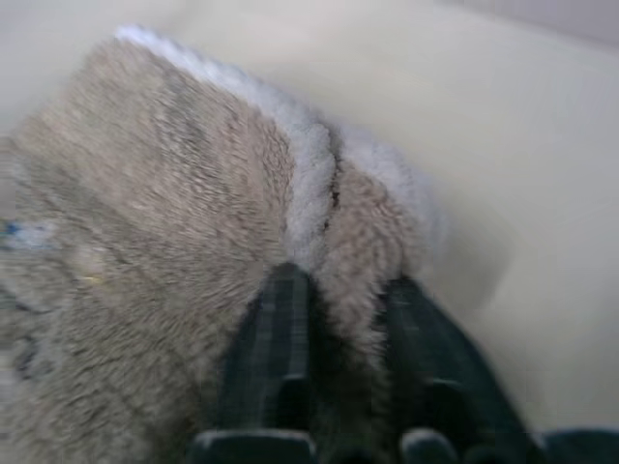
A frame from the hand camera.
1. For this image, is pixel 368,56 less than 40 centimetres away from the camera?
Yes
2. what is distance between pixel 368,56 and pixel 360,372
Use centimetres. Reply in plain English.
distance from pixel 368,56 to pixel 360,372 is roughly 15.7 centimetres
3. please estimate depth for pixel 360,372
Use centimetres. Reply in plain English.
The depth of pixel 360,372 is 7.0 centimetres.
